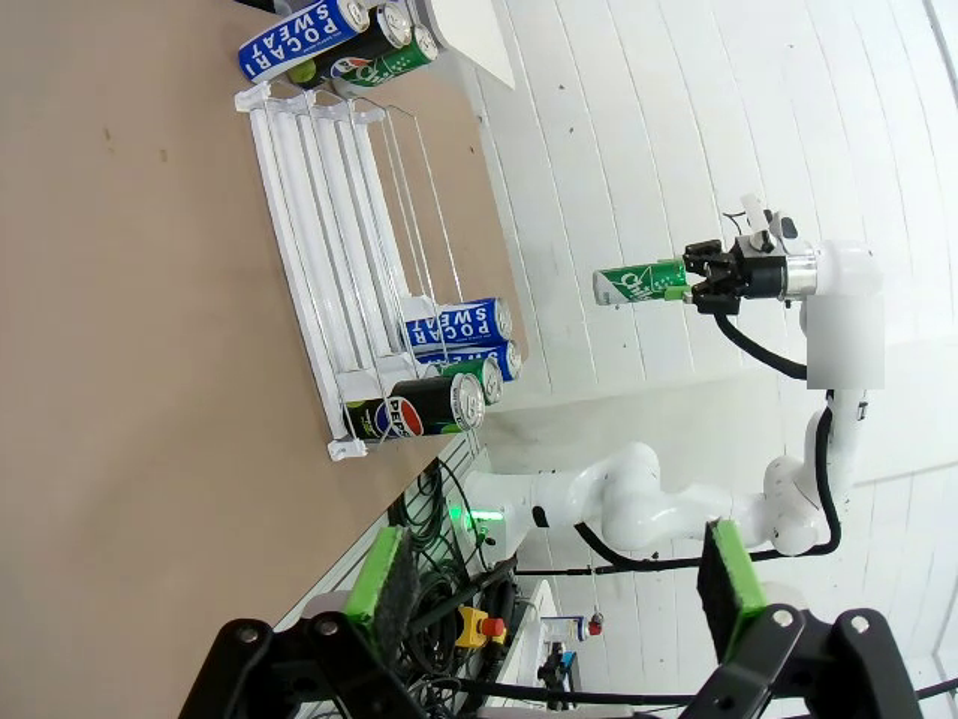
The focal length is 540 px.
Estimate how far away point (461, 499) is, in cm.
103.7
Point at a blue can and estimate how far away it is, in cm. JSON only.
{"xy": [327, 23], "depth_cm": 41.1}
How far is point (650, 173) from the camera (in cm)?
181.1
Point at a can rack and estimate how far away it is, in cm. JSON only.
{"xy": [324, 183], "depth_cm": 55.6}
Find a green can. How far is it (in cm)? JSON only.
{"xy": [660, 280], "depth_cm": 70.8}
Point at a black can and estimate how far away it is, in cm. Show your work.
Position in the image: (434, 405)
Edge pixels: (346, 413), (482, 401)
Apparent span = √((482 - 346)² + (413 - 401)²) = 137 px
Actual span ≈ 13.6 cm
Depth = focal length × actual span / apparent span = 540 × 13.6 / 137 = 53.6 cm
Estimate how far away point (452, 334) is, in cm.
64.8
